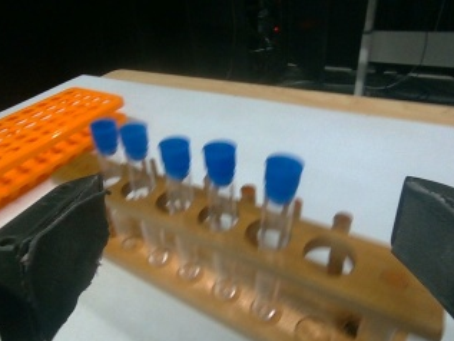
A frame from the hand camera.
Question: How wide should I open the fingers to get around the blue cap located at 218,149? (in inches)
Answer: roughly 0.6 inches

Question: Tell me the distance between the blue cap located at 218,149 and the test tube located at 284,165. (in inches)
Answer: roughly 1.3 inches

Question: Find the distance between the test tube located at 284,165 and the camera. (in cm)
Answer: roughly 13.3 centimetres

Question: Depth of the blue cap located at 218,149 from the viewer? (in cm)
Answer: roughly 14.8 centimetres

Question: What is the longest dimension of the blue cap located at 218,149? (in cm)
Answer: roughly 2.2 centimetres

